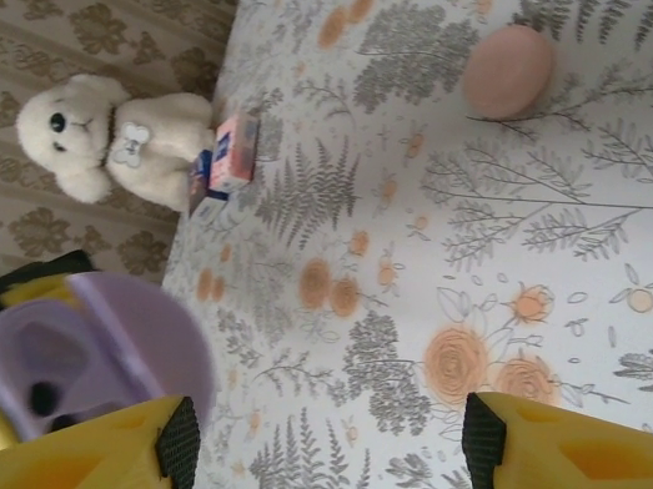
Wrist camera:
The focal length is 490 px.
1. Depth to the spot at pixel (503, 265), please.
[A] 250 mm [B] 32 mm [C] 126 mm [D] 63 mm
A
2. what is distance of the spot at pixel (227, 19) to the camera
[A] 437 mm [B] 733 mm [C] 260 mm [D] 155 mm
B
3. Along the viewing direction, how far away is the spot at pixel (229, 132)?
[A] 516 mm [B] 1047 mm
A
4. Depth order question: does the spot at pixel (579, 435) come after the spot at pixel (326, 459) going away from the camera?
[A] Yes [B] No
B
